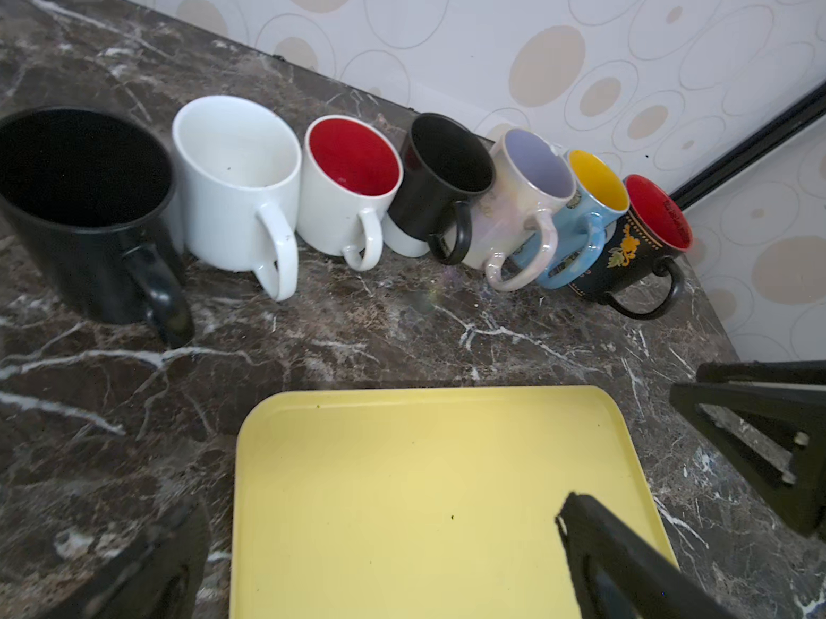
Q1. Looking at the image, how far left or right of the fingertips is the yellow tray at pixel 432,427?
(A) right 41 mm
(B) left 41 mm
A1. (A)

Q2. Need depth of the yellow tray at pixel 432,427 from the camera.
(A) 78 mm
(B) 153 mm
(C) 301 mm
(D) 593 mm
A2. (C)

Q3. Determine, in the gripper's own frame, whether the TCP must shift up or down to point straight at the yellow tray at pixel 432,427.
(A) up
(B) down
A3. (B)

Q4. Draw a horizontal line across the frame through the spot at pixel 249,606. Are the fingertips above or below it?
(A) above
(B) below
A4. (A)

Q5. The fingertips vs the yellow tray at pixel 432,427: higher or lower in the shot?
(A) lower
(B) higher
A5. (A)

